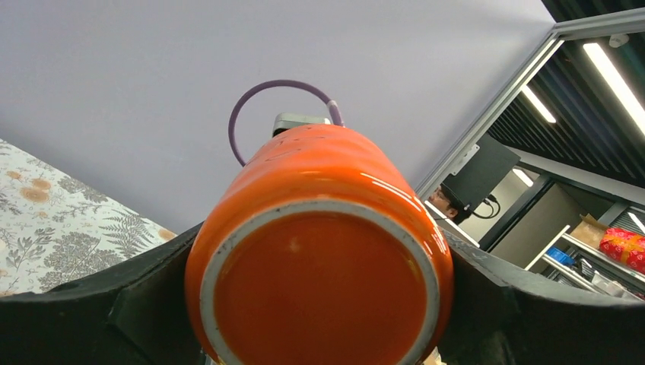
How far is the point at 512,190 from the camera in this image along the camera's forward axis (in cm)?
411.1

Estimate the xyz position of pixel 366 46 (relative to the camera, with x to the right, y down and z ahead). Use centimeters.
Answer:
(9.3, -30.9, 71.9)

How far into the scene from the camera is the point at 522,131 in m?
3.808

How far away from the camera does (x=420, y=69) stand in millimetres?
759

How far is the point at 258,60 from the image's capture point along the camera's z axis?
27.10 inches

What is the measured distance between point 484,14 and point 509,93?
19.9 centimetres

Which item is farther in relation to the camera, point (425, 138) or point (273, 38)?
point (425, 138)

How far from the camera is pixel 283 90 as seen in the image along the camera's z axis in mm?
717

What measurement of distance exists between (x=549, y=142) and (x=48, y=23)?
167.22 inches

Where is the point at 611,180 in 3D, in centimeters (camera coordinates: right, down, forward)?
(289.2, -5.4, 324.9)

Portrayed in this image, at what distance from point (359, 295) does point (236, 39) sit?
2.269 ft

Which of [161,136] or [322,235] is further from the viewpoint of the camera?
[161,136]

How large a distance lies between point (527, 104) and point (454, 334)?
3904mm

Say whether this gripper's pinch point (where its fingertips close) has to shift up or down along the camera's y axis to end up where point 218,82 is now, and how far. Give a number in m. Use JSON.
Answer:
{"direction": "up", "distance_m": 0.237}

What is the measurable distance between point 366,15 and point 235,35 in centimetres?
28.0

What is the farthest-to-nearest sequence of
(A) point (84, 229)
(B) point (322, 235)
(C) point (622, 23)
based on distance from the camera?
1. (C) point (622, 23)
2. (A) point (84, 229)
3. (B) point (322, 235)

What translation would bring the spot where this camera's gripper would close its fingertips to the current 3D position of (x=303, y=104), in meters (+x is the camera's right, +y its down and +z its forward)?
(-0.043, -0.202, 0.586)

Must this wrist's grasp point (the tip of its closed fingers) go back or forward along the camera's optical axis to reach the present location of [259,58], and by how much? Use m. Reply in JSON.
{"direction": "forward", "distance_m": 0.538}

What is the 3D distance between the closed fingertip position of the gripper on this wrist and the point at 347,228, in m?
0.065

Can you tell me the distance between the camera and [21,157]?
61.3cm

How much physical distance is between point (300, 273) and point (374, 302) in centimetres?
2.2

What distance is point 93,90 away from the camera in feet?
2.125

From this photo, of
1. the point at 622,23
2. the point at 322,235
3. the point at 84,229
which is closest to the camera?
the point at 322,235

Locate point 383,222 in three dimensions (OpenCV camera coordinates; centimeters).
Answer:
(1.5, 0.9, 8.4)

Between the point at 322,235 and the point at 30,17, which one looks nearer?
the point at 322,235

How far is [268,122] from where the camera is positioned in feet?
2.409

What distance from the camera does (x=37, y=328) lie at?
54 mm
